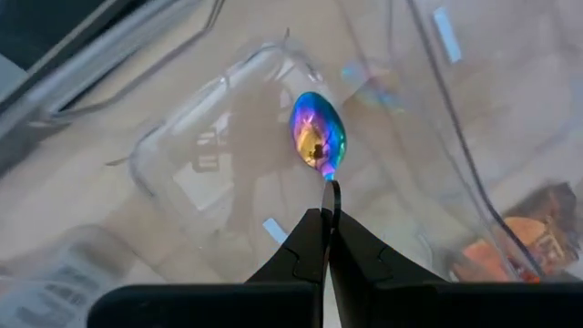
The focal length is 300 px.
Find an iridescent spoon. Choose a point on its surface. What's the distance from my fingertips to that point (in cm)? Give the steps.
Where the fingertips would meet: pixel (321, 218), depth: about 11.0 cm
Iridescent spoon: pixel (318, 134), depth: about 18.2 cm
Forward = object depth - fingertip depth = 18.2 - 11.0 = 7.2 cm
Right of the fingertips: about 0.5 cm
Down from the fingertips: about -3.9 cm
Total distance = sqrt(forward^2 + right^2 + down^2) = sqrt(7.2^2 + 0.5^2 + (-3.9)^2) = 8.2 cm
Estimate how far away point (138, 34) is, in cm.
17.6
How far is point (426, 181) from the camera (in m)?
0.226
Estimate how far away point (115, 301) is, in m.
0.036
